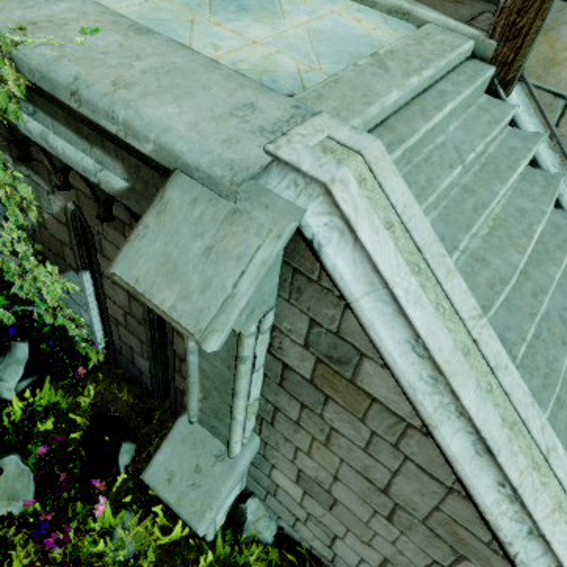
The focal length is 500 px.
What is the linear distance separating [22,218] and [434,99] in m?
4.22

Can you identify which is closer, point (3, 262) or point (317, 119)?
point (317, 119)

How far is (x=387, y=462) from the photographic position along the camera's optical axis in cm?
305

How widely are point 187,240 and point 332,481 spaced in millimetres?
2176

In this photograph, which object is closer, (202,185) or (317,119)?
(202,185)

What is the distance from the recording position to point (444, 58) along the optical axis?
337 centimetres

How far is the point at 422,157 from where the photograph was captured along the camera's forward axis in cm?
317

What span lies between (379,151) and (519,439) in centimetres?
170

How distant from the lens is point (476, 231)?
3.39m

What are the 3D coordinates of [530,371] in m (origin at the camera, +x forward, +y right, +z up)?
(3.26, 1.58, -0.54)

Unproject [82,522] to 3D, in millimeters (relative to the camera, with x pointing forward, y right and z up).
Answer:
(4892, -1777, -2062)

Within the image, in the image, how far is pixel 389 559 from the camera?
3822 millimetres

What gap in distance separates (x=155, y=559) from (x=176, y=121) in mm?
3969

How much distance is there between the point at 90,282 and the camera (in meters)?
5.24

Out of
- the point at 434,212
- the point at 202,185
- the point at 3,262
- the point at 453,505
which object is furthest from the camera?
the point at 3,262

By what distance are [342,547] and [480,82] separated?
12.2ft

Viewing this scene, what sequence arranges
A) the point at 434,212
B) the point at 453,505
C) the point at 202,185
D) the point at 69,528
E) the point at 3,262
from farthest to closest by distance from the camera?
the point at 3,262
the point at 69,528
the point at 434,212
the point at 453,505
the point at 202,185

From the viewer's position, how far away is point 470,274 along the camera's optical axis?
10.3 ft

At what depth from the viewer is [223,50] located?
3.17 meters

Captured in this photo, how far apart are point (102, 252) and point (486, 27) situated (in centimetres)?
378

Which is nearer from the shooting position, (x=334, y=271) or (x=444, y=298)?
(x=334, y=271)

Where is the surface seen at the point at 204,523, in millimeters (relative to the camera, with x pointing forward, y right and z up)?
(4077, -582, -1748)

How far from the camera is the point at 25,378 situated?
213 inches
